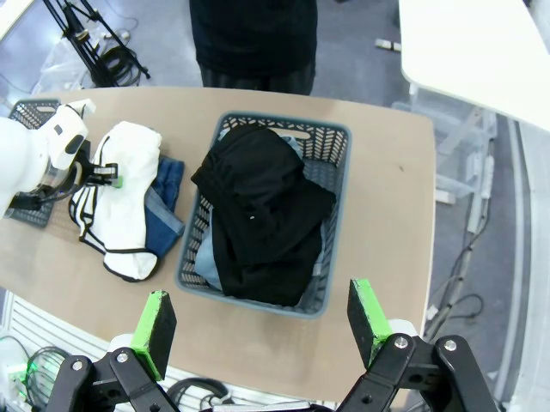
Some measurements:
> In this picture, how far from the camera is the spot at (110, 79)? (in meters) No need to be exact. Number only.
1.7
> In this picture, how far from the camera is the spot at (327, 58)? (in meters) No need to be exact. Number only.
1.8
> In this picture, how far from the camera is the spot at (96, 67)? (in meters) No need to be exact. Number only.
1.5
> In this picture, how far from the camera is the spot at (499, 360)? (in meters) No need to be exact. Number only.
1.2
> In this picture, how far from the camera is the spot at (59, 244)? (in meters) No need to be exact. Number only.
0.6
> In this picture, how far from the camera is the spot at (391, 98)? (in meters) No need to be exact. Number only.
1.7
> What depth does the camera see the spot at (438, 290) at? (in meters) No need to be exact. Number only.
1.3
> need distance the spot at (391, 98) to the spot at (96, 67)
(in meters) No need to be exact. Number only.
1.8
